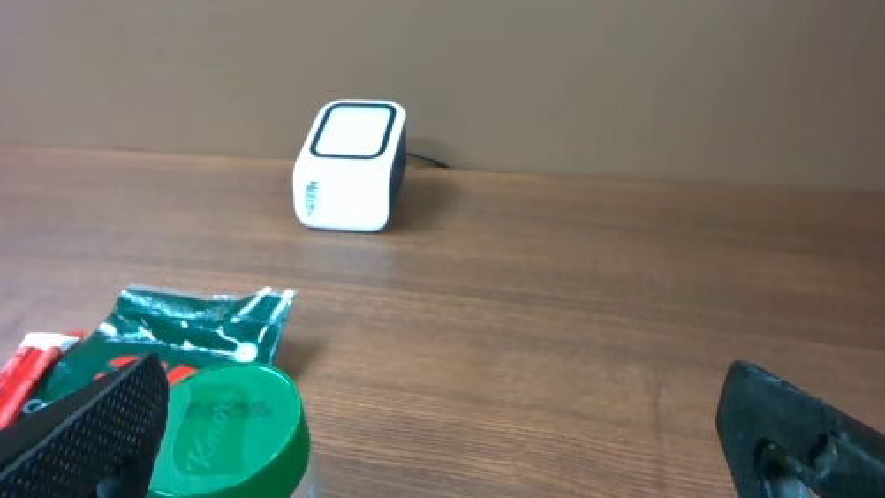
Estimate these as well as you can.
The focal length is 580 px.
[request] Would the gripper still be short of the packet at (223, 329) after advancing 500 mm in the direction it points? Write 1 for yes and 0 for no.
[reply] 0
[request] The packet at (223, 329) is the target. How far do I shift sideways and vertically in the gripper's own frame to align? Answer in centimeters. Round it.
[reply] left by 14 and down by 17
